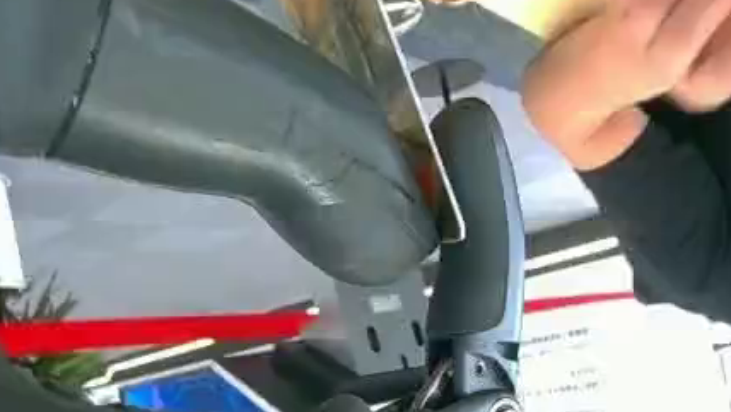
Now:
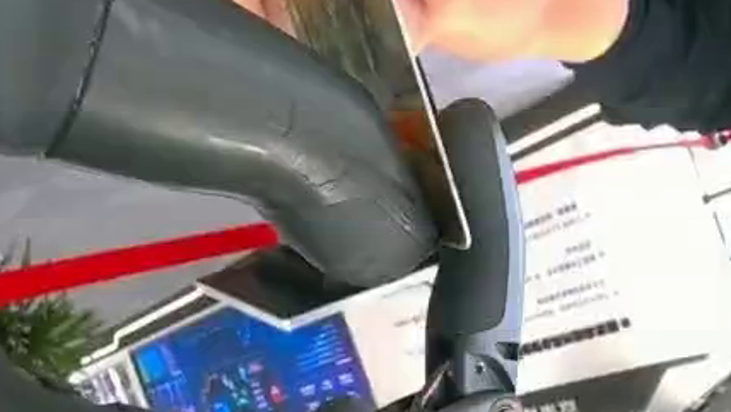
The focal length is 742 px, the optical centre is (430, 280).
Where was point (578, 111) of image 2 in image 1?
[596, 242]
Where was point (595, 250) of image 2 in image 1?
[598, 377]
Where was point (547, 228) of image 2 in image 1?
[554, 346]
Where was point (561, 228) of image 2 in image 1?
[568, 349]
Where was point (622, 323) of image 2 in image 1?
out of view
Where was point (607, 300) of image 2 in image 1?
out of view
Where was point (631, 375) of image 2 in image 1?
out of view
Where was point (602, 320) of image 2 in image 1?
out of view
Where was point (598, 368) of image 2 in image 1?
out of view
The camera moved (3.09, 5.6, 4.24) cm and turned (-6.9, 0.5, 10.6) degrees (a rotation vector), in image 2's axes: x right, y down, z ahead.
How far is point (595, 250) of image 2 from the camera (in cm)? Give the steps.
In image 1: (598, 377)
Lens distortion: small
Corrected for the turn = (598, 377) rotated by (6.9, -0.5, -10.6) degrees = (597, 256)
Shift in y = 256 - 250 = 6 px, too small to triangulate
Depth by eye: about 525.0 cm
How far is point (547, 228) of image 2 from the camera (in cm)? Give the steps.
In image 1: (554, 346)
Lens distortion: small
Corrected for the turn = (554, 346) rotated by (6.9, -0.5, -10.6) degrees = (549, 234)
Shift in y = 234 - 228 = 6 px, too small to triangulate
Depth by eye: about 535.4 cm
